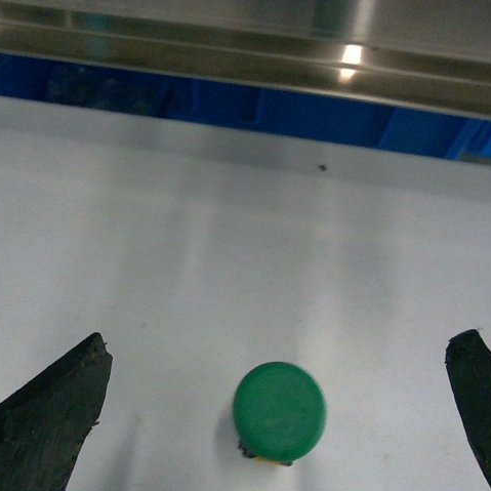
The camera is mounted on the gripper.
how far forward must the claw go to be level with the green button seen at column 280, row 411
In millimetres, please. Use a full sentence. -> The forward distance from the fingertips along the tool axis to the green button seen at column 280, row 411 is 30 mm.
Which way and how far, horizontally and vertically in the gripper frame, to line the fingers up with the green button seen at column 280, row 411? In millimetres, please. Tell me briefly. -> You'd move 5 mm to the right and 60 mm down.
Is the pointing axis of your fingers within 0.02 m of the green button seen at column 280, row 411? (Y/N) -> N.
